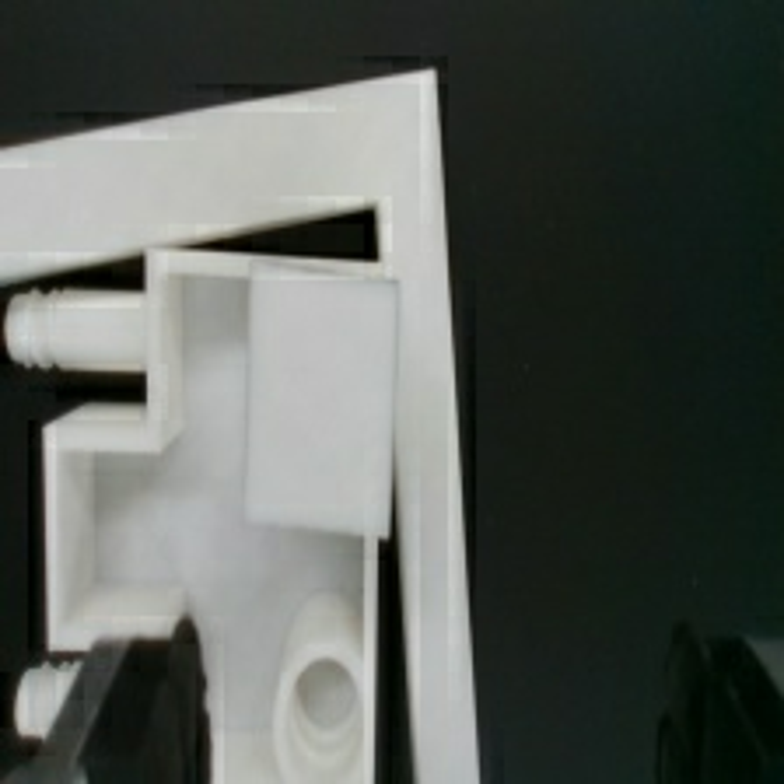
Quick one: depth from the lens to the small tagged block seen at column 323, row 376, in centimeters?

11.0

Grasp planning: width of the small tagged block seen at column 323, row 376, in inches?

1.1

